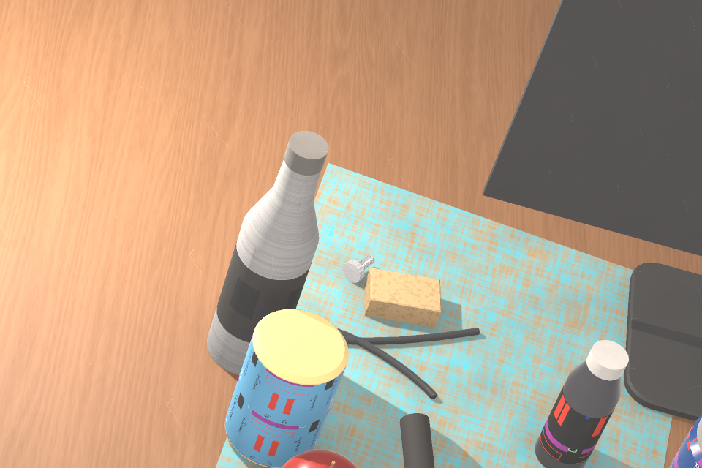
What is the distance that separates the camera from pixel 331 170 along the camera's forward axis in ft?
6.524

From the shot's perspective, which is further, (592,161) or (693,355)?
(693,355)

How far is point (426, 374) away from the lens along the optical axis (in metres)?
1.847

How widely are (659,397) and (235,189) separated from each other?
1.320 ft

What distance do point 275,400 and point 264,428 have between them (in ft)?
0.112

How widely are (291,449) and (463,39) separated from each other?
0.584 metres

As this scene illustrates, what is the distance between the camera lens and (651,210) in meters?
1.836

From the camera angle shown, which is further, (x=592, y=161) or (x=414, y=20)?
(x=414, y=20)

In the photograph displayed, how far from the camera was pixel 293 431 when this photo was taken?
1.704 metres

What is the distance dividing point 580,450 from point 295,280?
0.269 meters

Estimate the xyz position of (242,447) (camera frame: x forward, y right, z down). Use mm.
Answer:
(1729, -83, 164)

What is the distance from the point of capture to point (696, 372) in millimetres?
1911

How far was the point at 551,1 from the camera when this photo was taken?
2.238m

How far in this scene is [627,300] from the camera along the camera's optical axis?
77.40 inches

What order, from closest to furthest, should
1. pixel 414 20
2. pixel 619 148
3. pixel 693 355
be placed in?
pixel 619 148
pixel 693 355
pixel 414 20

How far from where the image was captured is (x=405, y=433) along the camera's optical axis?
163.9cm

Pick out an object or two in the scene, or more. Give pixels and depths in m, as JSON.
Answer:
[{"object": "box", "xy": [402, 297], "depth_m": 1.870}]

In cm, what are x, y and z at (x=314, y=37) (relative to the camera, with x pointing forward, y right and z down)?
(210.9, -3.5, -18.4)
